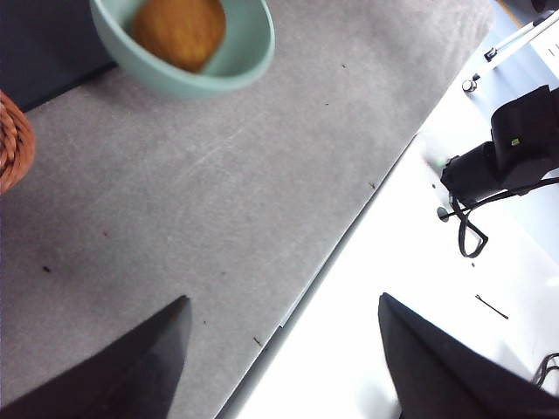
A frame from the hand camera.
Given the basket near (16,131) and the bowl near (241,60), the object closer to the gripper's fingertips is the basket.
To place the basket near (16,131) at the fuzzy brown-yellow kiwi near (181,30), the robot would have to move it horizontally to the right in the image.
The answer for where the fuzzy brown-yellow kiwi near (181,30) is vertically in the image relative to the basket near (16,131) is up.
